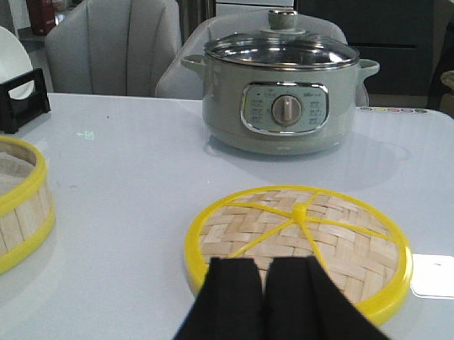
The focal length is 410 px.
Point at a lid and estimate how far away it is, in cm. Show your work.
Location: (299, 236)
Edge pixels: (188, 229), (412, 268)
Apparent size = √((412 - 188)² + (268 - 229)²) = 227 px
Physical size ≈ 21.5 cm
Distance from the camera = focal length · physical size / apparent size = 410 · 21.5 / 227 = 38.8 cm
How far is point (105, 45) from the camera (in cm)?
150.6
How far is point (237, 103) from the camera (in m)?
0.578
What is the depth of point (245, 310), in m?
0.089
